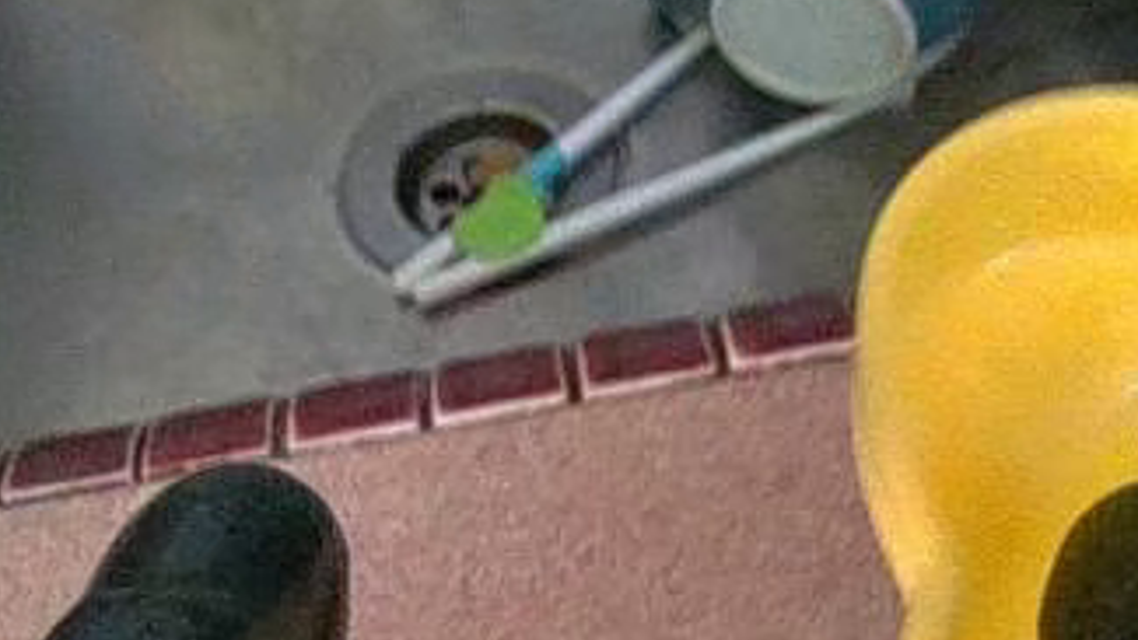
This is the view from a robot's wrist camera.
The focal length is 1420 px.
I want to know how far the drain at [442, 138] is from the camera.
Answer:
0.417 m from the camera.
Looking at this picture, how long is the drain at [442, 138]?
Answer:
About 0.070 m.
